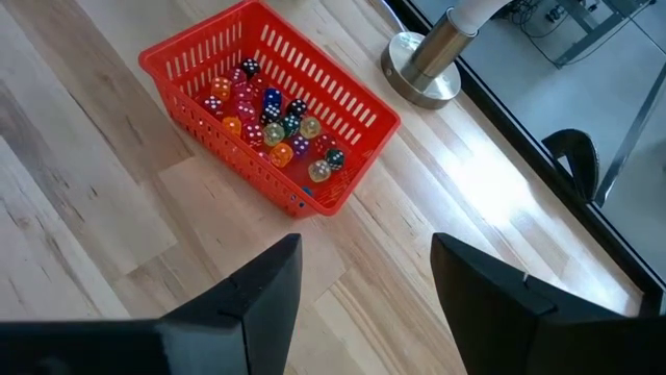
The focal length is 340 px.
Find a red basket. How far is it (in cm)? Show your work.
Pixel: (246, 32)
Edge pixels: (219, 156), (311, 43)
Apparent span = sqrt((311 - 219)^2 + (156 - 43)^2) = 146 px
Real span: about 11.3 cm
Depth = focal length * real span / apparent span = 340 * 11.3 / 146 = 26.3 cm
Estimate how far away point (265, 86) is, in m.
0.286
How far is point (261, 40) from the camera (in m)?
0.277
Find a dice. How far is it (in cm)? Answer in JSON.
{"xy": [281, 155], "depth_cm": 26.1}
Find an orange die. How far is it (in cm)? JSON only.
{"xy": [221, 89], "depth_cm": 26.2}
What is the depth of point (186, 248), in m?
0.219
